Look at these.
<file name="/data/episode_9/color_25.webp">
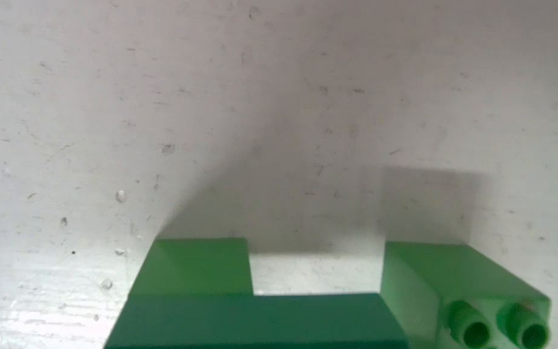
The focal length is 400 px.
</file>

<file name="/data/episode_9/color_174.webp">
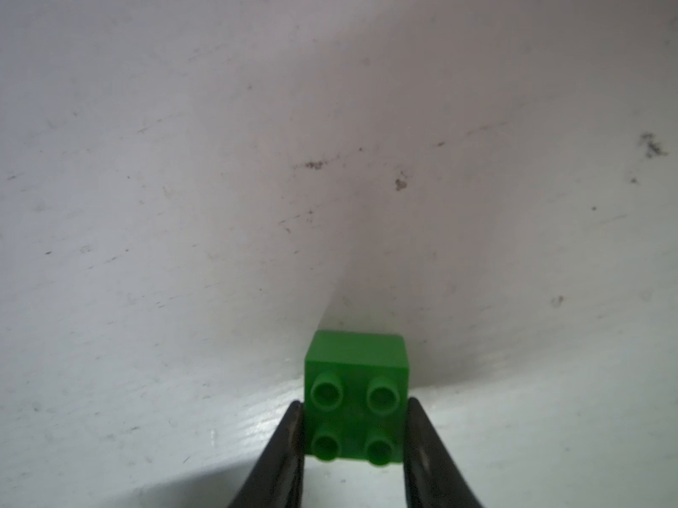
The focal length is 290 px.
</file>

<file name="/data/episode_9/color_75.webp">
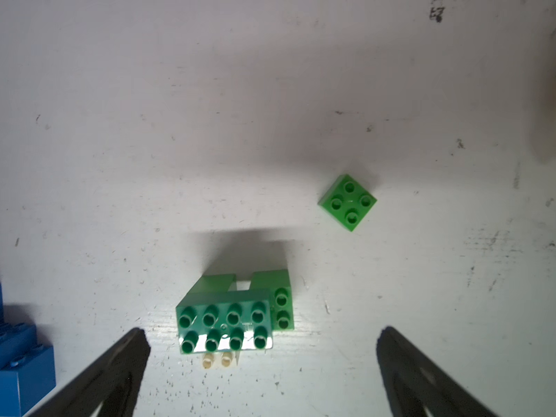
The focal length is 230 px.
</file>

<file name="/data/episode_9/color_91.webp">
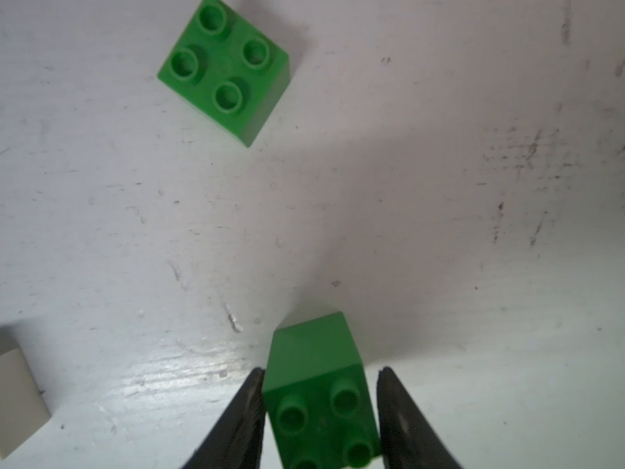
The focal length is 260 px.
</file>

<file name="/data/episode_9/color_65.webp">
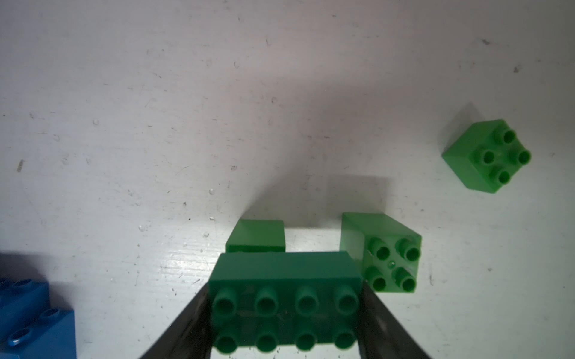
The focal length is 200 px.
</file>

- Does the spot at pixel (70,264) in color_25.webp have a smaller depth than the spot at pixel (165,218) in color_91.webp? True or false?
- False
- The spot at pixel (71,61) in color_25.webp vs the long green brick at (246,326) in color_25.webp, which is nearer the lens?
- The long green brick at (246,326) in color_25.webp
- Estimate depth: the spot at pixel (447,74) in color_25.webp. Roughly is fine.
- 6 inches
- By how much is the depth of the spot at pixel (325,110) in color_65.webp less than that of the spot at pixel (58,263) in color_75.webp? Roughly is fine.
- 3 inches
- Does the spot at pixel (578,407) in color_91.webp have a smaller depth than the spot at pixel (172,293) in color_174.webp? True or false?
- False
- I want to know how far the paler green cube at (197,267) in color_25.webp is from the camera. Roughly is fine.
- 5 inches
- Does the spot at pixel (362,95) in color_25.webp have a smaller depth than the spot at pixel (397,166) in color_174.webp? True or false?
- False
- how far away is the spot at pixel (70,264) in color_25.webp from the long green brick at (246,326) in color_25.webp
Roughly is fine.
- 3 inches
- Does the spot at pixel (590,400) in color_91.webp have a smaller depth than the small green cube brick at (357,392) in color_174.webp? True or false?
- False
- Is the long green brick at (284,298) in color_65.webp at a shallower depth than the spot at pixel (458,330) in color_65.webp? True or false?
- True
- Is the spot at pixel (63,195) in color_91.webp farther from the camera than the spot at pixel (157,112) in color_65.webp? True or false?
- False
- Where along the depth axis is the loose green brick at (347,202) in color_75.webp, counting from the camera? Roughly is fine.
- 8 inches
